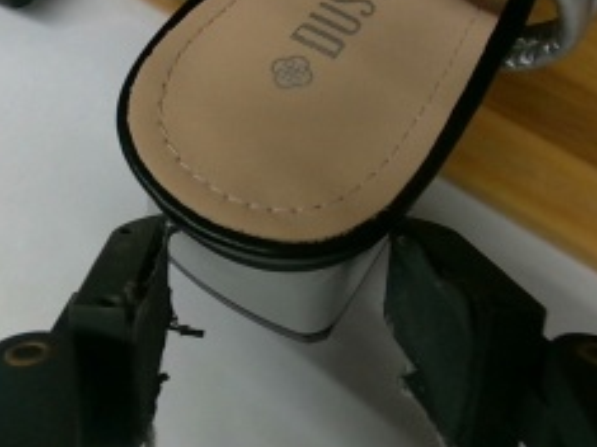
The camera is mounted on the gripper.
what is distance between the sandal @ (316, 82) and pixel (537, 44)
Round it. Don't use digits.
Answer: Six centimetres
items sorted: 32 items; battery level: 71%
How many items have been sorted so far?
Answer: 32 items
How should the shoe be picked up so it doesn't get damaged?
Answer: Gently, without scuffing it.
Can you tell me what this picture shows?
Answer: A close-up from above of the heel end of a sandal with a tan, stitched insole, between two dark gripper fingers over a white surface with some wood nearby.
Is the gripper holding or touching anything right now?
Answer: Its two fingers are on either side of the heel of a shoe and appear to be touching it.
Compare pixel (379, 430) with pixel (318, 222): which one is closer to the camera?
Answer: Pixel (318, 222)
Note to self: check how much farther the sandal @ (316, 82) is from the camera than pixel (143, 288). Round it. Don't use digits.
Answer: Two centimetres
